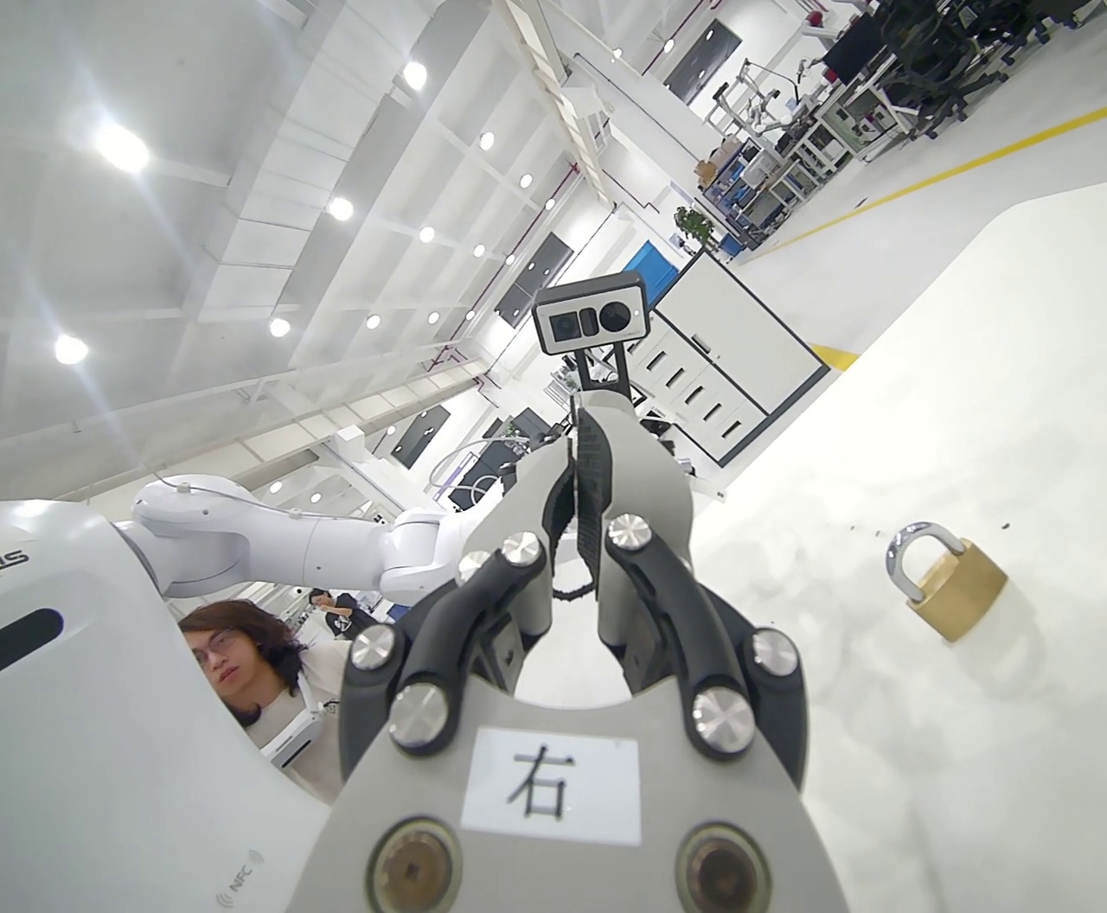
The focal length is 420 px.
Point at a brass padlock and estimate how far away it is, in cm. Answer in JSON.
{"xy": [955, 594], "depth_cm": 19.6}
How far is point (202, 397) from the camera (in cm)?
370.8
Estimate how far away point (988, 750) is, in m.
0.158
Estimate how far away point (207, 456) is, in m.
4.068
